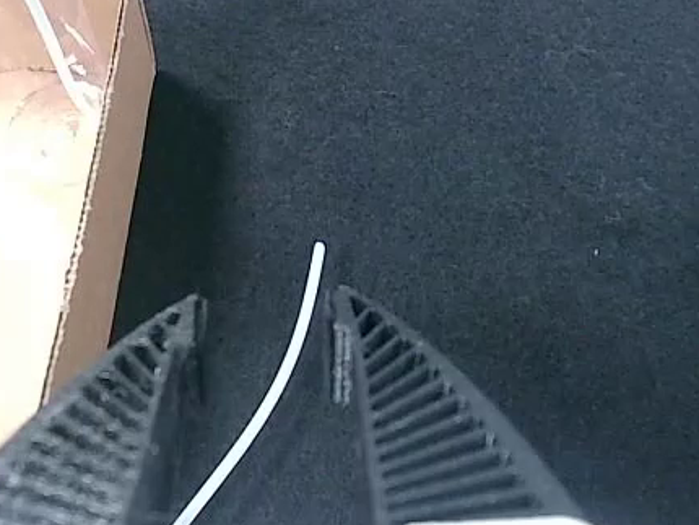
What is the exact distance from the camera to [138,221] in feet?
0.72

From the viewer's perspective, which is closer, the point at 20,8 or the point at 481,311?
the point at 20,8

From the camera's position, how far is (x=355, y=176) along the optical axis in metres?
0.23

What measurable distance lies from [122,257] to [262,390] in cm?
5.7

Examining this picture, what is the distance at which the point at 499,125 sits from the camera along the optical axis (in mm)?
240

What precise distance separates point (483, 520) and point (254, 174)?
0.506 feet

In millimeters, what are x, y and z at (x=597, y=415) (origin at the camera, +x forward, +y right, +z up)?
(205, 65, -40)

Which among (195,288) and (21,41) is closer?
(21,41)

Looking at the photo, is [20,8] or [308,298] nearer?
[20,8]

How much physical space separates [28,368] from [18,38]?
0.296 feet

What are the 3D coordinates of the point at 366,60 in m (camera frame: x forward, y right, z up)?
(0.249, 0.006, 0.068)

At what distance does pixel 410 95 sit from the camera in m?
0.24

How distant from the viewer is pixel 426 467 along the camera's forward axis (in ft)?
0.34

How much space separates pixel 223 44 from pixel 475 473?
190mm

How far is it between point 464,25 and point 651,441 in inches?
5.67

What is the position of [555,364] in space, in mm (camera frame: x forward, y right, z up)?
(210, 56, -28)

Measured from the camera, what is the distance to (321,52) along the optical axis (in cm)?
24.9

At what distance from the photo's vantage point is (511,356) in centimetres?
21.0

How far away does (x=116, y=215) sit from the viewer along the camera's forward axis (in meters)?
0.20

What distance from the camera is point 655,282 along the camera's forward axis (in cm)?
22.1
